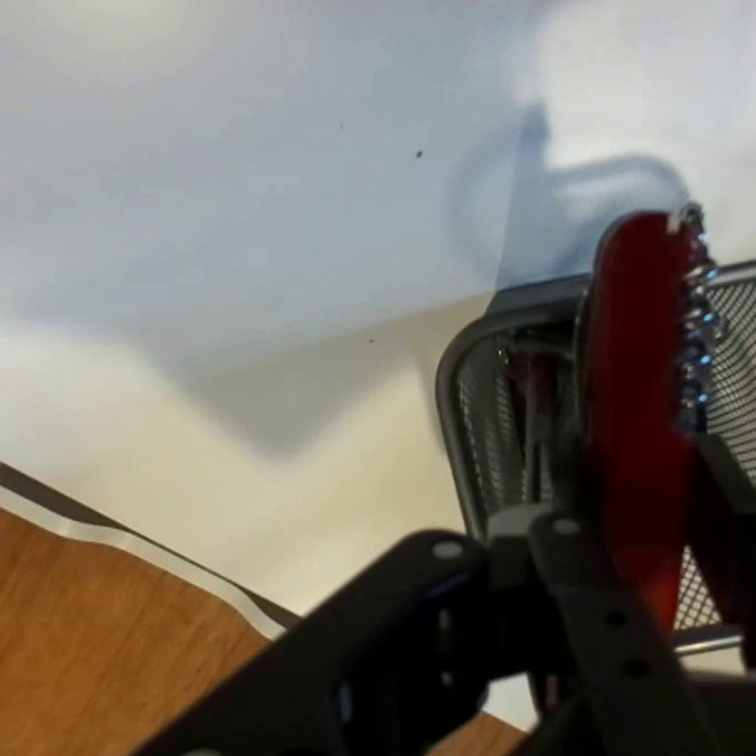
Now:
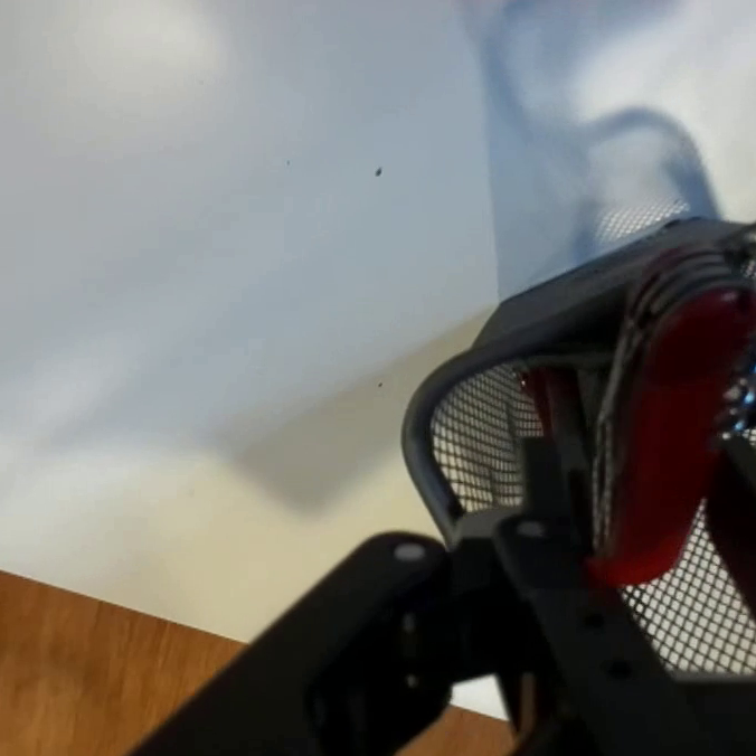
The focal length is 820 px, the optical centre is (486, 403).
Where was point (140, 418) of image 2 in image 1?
[134, 324]
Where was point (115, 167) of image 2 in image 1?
[176, 88]
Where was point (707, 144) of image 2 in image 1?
[700, 198]
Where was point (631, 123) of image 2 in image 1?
[636, 166]
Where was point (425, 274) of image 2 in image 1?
[434, 252]
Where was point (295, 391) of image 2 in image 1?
[289, 331]
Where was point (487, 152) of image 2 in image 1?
[513, 159]
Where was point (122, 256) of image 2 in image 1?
[159, 170]
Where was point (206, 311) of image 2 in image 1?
[225, 239]
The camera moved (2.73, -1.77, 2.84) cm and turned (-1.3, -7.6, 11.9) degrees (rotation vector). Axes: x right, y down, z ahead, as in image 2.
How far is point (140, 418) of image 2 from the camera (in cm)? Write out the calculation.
Same point in image 1: (134, 324)
Lens distortion: small
Without the rotation = (134, 324) rotated by (1.3, 7.6, -11.9) degrees = (245, 369)
Shift in x = 245 - 140 = 105 px
Pixels from centre = 245 - 486 = -241 px
Depth = (focal length * move right - pixels from centre * move ahead) / shift = (820 * 2.73 - (-241) * 2.84) / 105 = (2238.6 - (-684.44)) / 105 = 2923.04 / 105 = 27.8 cm
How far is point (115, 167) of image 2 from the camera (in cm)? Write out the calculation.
Same point in image 1: (176, 88)
Lens distortion: small
Without the rotation = (176, 88) rotated by (1.3, 7.6, -11.9) degrees = (235, 139)
Shift in x = 235 - 115 = 120 px
Pixels from centre = 235 - 486 = -251 px
Depth = (focal length * move right - pixels from centre * move ahead) / shift = (820 * 2.73 - (-251) * 2.84) / 120 = (2238.6 - (-712.84)) / 120 = 2951.44 / 120 = 24.6 cm
